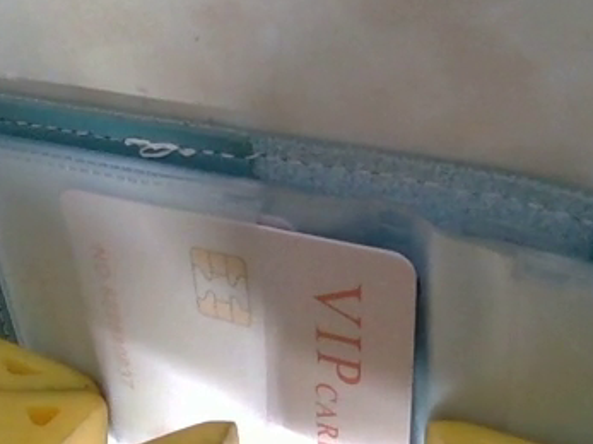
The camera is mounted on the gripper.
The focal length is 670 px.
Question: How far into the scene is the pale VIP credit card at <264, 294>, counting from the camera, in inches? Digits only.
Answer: 3.6

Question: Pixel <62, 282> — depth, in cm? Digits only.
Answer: 11.1

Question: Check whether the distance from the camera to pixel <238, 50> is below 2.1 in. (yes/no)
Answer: no

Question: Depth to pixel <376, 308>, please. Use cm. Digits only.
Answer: 8.5

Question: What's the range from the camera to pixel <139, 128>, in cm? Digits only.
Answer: 9.3

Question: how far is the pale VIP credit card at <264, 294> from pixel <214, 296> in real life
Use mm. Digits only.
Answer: 8

